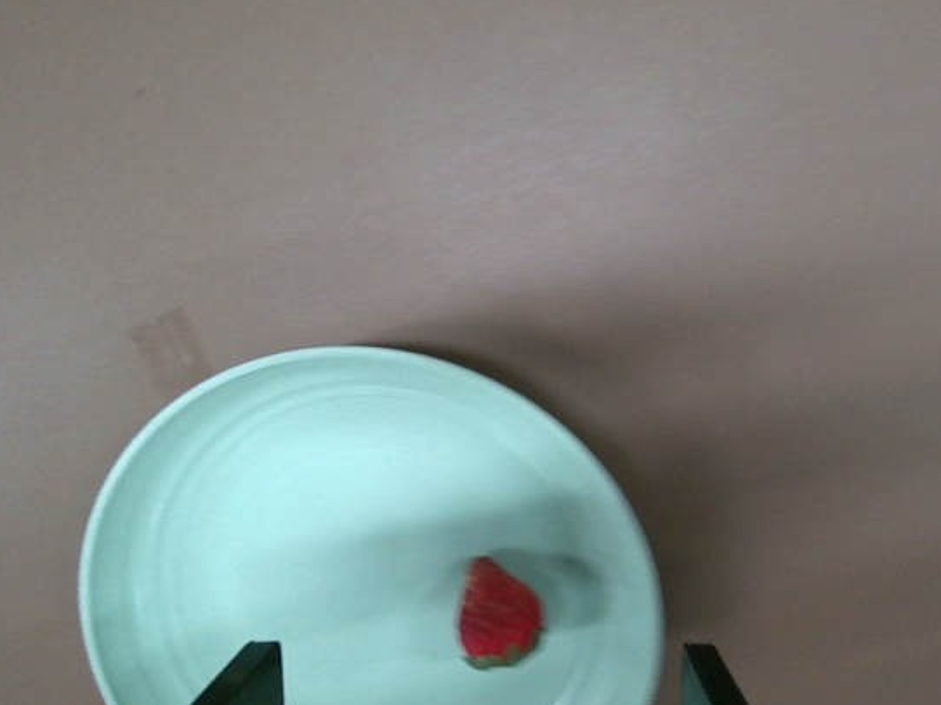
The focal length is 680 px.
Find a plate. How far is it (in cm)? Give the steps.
Pixel: (280, 520)
Opposite edges: (78, 579), (657, 579)
Size in the image = 657 − 78 = 579 px
Actual size ≈ 19.3 cm
Depth = focal length × actual size ÷ size in the image = 680 × 19.3 ÷ 579 = 22.7 cm
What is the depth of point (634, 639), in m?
0.229
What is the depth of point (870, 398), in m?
0.230
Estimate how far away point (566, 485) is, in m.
0.226
